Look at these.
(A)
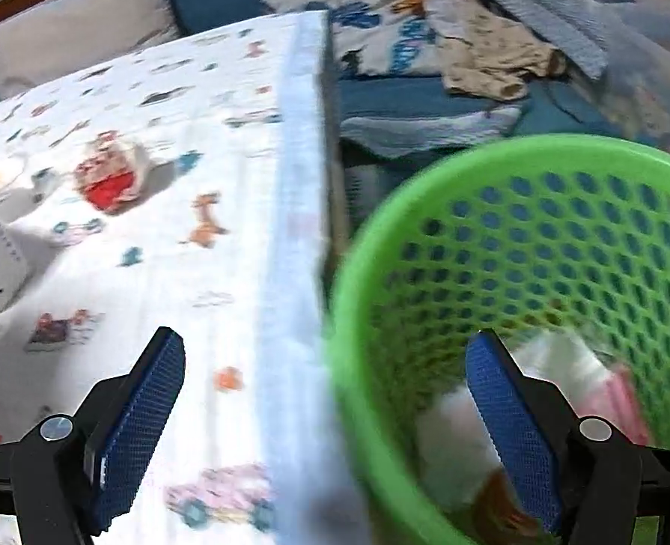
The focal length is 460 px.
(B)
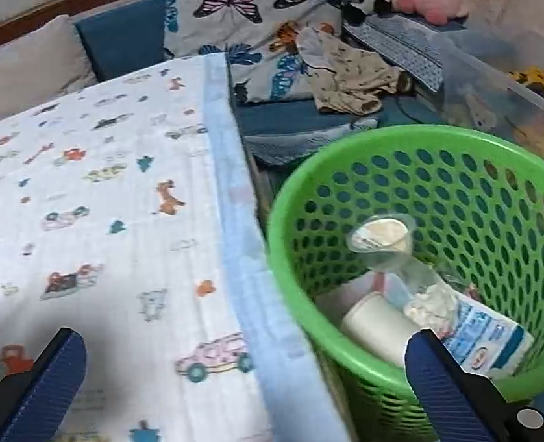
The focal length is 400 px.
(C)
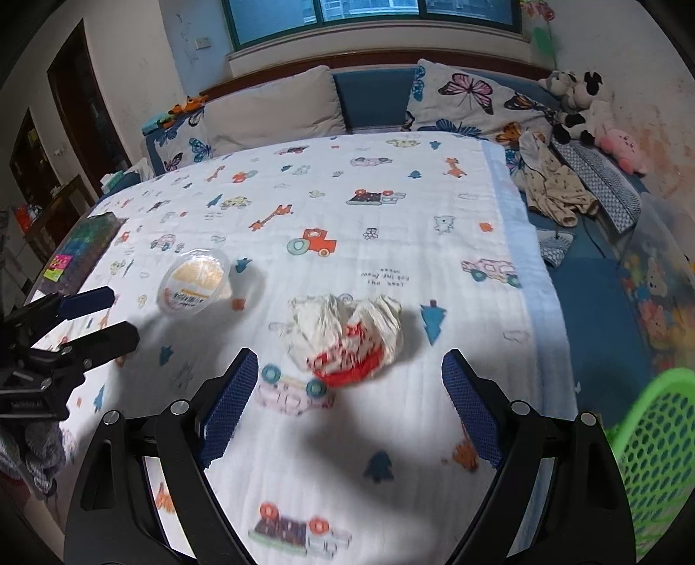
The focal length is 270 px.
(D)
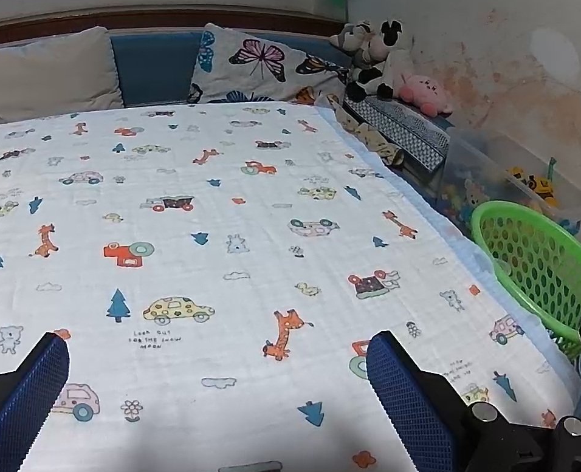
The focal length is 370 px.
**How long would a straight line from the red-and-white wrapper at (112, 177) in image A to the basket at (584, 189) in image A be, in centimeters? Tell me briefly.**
approx 31.8 cm

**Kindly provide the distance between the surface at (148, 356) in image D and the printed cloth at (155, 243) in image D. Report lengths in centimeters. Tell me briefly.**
Straight line: 12.3 cm.

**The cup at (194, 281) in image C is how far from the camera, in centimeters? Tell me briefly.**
Approximately 19.3 cm.

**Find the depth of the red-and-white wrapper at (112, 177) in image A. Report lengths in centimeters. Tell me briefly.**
Approximately 28.0 cm.

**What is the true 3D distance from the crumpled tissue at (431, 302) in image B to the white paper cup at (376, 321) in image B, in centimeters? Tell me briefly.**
Roughly 6.6 cm.

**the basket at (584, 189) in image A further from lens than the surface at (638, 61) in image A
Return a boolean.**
false

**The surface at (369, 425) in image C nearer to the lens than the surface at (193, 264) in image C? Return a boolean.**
true

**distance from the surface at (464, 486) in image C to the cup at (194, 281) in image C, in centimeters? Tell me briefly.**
Roughly 23.5 cm in a straight line.

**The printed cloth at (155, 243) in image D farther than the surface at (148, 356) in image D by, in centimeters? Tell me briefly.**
9.3 cm behind.

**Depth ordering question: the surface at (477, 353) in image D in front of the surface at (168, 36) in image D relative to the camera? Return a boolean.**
true

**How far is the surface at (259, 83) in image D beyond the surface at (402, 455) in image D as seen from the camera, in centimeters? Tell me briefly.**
Close to 104.8 cm.

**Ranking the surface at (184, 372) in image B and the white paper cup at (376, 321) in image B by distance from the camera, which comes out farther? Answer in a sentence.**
The white paper cup at (376, 321) in image B lies farther out.

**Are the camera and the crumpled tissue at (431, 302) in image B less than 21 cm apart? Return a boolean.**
false

